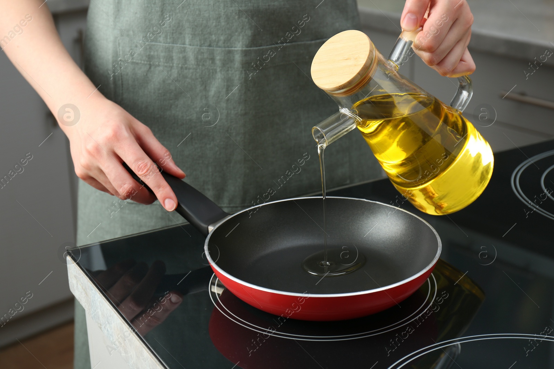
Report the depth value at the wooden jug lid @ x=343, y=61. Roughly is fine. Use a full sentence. The wooden jug lid @ x=343, y=61 lies at roughly 28 inches from the camera.
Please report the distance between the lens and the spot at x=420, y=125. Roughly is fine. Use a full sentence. The camera depth at the spot at x=420, y=125 is 31 inches.
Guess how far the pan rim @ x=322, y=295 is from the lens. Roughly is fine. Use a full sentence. The camera sees the pan rim @ x=322, y=295 at a depth of 27 inches.
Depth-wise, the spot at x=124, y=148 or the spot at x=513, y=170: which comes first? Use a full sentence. Of the spot at x=124, y=148 and the spot at x=513, y=170, the one in front from the camera's view is the spot at x=124, y=148.
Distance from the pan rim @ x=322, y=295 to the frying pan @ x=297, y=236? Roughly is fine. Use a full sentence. A straight line from the frying pan @ x=297, y=236 to the pan rim @ x=322, y=295 would be 8 inches long.
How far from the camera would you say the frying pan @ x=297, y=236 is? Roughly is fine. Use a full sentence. Along the camera's viewing axis, the frying pan @ x=297, y=236 is 35 inches out.
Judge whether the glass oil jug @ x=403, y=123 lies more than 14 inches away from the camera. yep
